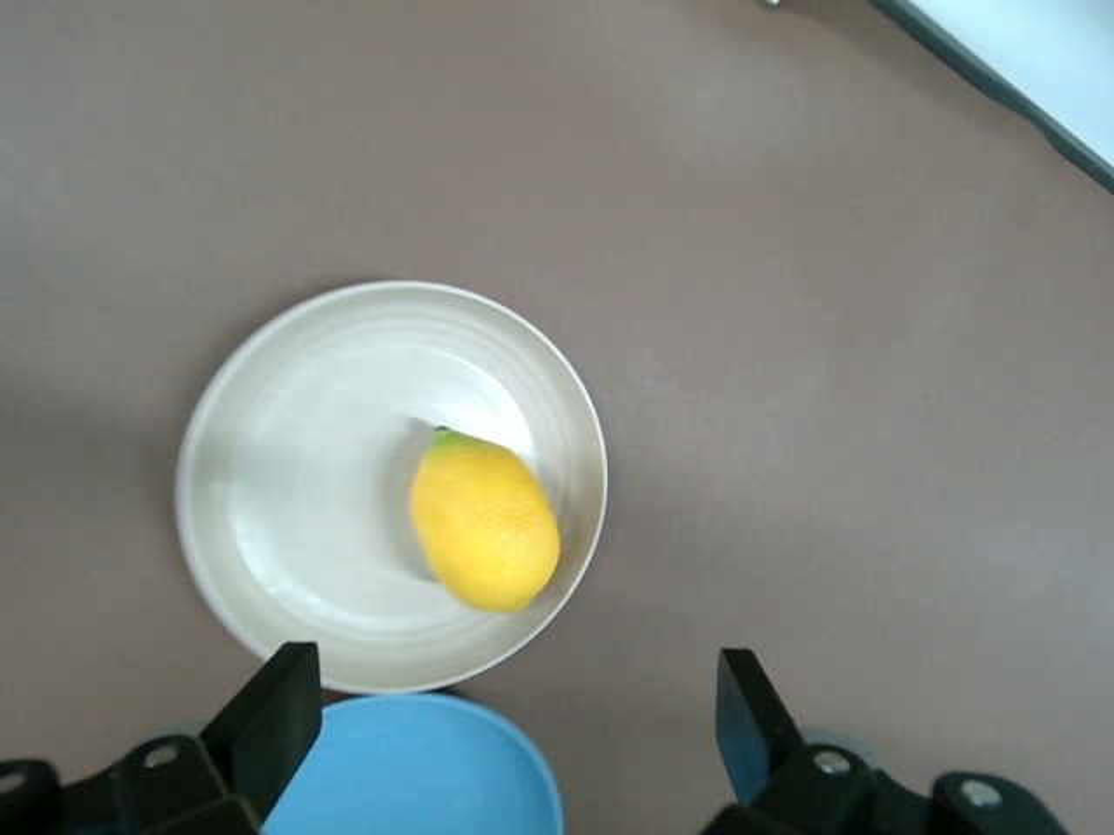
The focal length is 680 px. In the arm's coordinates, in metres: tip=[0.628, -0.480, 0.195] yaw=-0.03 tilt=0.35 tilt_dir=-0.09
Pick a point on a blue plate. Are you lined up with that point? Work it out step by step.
Blue plate: pixel (416, 773)
Where the gripper would land: (427, 534)
Gap right in the picture ≈ -0.006 m
Gap up in the picture ≈ -0.137 m
Picture right, in the arm's axes = (cos(yaw), sin(yaw)) = (cos(-0.03), sin(-0.03)) = (1.000, -0.030)
Picture up, in the arm's axes = (-sin(yaw), cos(yaw)) = (0.030, 1.000)
Move = gap right × picture right + gap up × picture up = -0.006 × (1.000, -0.030) + (-0.137) × (0.030, 1.000) = (-0.010, -0.137) m
New position = tip + move = (0.628, -0.480) + (-0.010, -0.137) = (0.618, -0.617) m
Length of the move = √((-0.010)² + (-0.137)²) = 0.137 m
Lined up (within 0.02 m)? 0.137 ≥ 0.02, so no
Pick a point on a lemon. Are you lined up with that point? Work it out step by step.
Lemon: pixel (483, 522)
Where the gripper would land: (427, 534)
Gap right in the picture ≈ 0.022 m
Gap up in the picture ≈ 0.007 m
Picture right, in the arm's axes = (cos(yaw), sin(yaw)) = (cos(-0.03), sin(-0.03)) = (1.000, -0.030)
Picture up, in the arm's axes = (-sin(yaw), cos(yaw)) = (0.030, 1.000)
Move = gap right × picture right + gap up × picture up = 0.022 × (1.000, -0.030) + 0.007 × (0.030, 1.000) = (0.022, 0.006) m
New position = tip + move = (0.628, -0.480) + (0.022, 0.006) = (0.650, -0.474) m
Length of the move = √(0.022² + 0.006²) = 0.023 m
Lined up (within 0.02 m)? 0.023 ≥ 0.02, so no
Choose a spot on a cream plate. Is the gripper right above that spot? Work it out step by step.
Cream plate: pixel (295, 522)
Where the gripper would land: (427, 534)
Gap right in the picture ≈ -0.056 m
Gap up in the picture ≈ 0.001 m
Picture right, in the arm's axes = (cos(yaw), sin(yaw)) = (cos(-0.03), sin(-0.03)) = (1.000, -0.030)
Picture up, in the arm's axes = (-sin(yaw), cos(yaw)) = (0.030, 1.000)
Move = gap right × picture right + gap up × picture up = -0.056 × (1.000, -0.030) + 0.001 × (0.030, 1.000) = (-0.056, 0.003) m
New position = tip + move = (0.628, -0.480) + (-0.056, 0.003) = (0.572, -0.477) m
Length of the move = √((-0.056)² + 0.003²) = 0.056 m
Lined up (within 0.02 m)? 0.056 ≥ 0.02, so no
